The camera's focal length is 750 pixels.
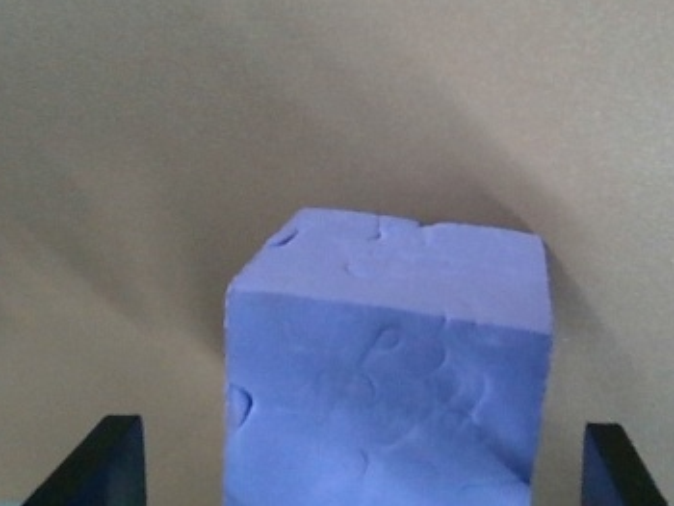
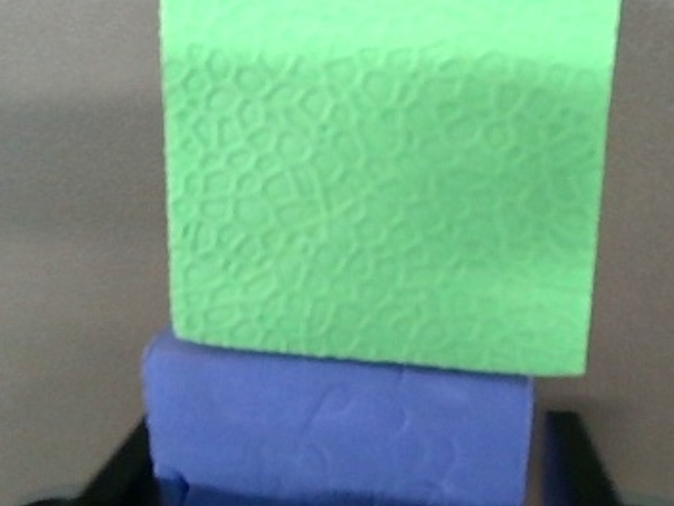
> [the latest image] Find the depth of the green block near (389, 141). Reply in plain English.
The picture puts the green block near (389, 141) at a depth of 0.100 meters.
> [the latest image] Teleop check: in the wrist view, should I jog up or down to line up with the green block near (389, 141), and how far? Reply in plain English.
The TCP, moving up or down in the tool frame to center on the green block near (389, 141), needs to go 0.072 meters up.
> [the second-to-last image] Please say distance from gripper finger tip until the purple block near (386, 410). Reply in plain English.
The purple block near (386, 410) sits 0.036 meters from the gripper's fingertips.
